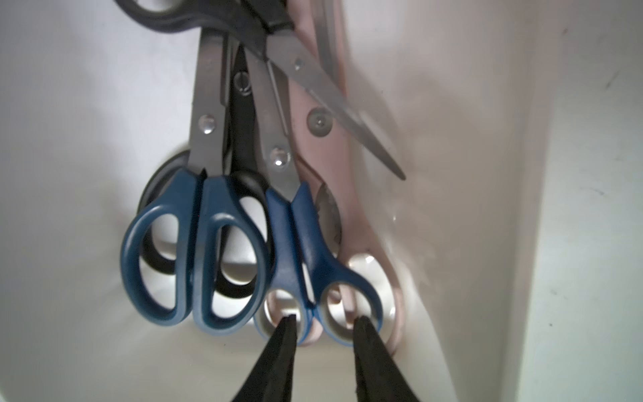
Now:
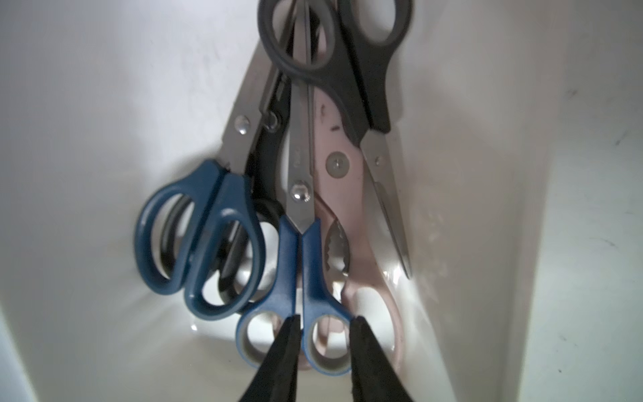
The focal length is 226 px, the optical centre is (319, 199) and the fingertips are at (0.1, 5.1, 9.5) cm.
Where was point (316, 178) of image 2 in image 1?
[296, 141]
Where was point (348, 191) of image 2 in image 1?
[333, 149]
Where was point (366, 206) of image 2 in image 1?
[353, 163]
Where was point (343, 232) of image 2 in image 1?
[332, 196]
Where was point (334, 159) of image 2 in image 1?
[315, 116]
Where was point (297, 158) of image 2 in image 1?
[273, 122]
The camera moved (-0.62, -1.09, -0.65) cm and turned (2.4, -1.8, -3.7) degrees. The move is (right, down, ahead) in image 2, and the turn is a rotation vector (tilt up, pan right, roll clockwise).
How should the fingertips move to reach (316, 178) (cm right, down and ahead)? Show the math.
In image 1: (296, 141)
Lens distortion: small
Without the rotation = (296, 141) rotated by (-2.4, 1.8, 3.7) degrees = (307, 150)
Shift in y = 150 − 178 = -28 px
Pixels from centre = 150 − 199 = -49 px
Depth = (focal length × move down − pixels from centre × move ahead) / shift = (226 × (-1.09) − (-49) × (-0.65)) / (-28) = (-246.34 − 31.85) / (-28) = -278.19 / (-28) = 9.9 cm
Right of the camera = (x − centre x) × depth / focal length = (316 − 319) × 9.9 / 226 = -0.1 cm
Down from the camera = (y − centre y) × depth / focal length = (178 − 199) × 9.9 / 226 = -0.9 cm
From the fingertips = (right, down, depth) − fingertips = (-0.1, -0.9, 9.9) − (0.1, 5.1, 9.5) = (-0.2, -6.0, 0.4) cm
If I closed now, would that point be between the fingertips? no
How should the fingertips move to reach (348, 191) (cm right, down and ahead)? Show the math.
In image 1: (333, 149)
Lens distortion: small, but non-square pixels can throw off triangulation
Depth ≈ 9.9 cm
Right of the camera = (x − centre x) × depth / focal length = (348 − 319) × 9.9 / 226 = 1.3 cm
Down from the camera = (y − centre y) × depth / focal length = (191 − 199) × 9.9 / 226 = -0.4 cm
From the fingertips = (right, down, depth) − fingertips = (1.3, -0.4, 9.9) − (0.1, 5.1, 9.5) = (1.2, -5.5, 0.4) cm
If I closed now, would that point be between the fingertips? no
